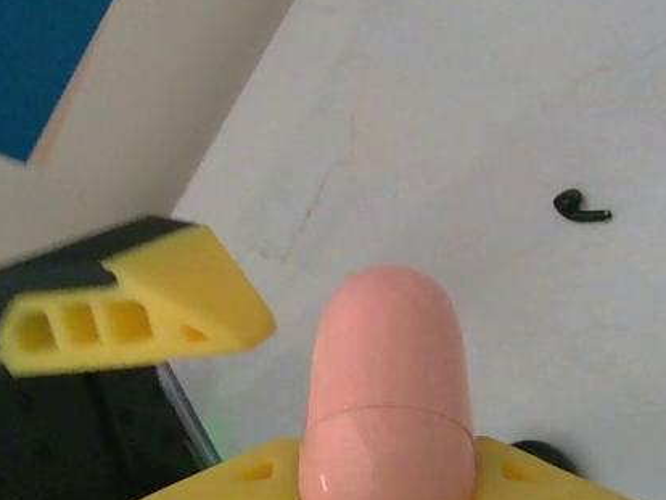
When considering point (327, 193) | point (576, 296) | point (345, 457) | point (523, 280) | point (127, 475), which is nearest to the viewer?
point (345, 457)

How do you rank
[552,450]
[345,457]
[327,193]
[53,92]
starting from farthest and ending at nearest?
1. [53,92]
2. [327,193]
3. [552,450]
4. [345,457]

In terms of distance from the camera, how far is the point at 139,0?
0.629 meters

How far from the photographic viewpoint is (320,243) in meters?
0.488

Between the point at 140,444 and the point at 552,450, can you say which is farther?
the point at 552,450

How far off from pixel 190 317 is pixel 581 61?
0.314 m

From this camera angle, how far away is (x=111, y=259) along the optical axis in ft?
0.492

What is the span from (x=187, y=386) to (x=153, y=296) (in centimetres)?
43.3

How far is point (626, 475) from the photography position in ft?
0.927

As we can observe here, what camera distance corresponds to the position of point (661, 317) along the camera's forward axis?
0.292 meters

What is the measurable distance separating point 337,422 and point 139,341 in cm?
9.0

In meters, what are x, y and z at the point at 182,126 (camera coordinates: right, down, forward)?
(-0.165, -0.137, 0.709)

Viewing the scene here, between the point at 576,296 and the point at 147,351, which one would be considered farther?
the point at 576,296

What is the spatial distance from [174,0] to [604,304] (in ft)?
1.727

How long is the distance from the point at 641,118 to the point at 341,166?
23.3cm

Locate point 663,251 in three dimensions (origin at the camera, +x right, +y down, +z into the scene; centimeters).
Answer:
(16.4, 0.1, 30.0)

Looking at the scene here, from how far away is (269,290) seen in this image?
1.691 feet

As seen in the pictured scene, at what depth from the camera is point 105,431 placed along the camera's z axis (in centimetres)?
20.4

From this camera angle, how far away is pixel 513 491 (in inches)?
2.88

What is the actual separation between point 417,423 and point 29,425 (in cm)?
15.3

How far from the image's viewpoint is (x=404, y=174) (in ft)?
1.463

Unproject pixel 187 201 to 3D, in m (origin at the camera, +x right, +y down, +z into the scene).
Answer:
(-0.148, -0.050, 0.658)

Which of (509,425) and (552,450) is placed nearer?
(552,450)
